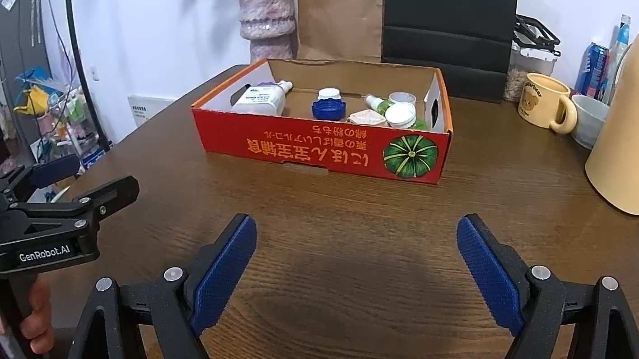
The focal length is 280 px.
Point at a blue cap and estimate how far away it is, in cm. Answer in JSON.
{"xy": [332, 110], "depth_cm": 41.6}
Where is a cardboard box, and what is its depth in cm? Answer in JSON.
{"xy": [375, 151], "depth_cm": 29.4}
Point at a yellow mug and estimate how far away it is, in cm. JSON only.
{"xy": [545, 104], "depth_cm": 40.3}
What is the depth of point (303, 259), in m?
0.222
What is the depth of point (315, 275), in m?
0.209
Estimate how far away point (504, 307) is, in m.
0.062
